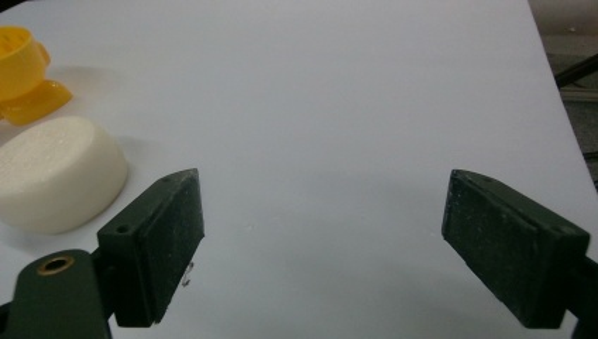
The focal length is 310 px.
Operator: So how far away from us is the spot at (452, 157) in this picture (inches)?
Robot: 5.9
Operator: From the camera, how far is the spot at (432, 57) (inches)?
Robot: 8.4
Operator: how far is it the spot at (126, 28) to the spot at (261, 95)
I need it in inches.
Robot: 11.4
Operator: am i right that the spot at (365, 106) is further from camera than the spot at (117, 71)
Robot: Nope.
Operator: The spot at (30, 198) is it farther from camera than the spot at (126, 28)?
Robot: Nope.
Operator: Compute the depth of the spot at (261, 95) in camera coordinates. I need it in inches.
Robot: 8.6
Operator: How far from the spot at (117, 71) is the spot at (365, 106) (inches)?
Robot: 10.0
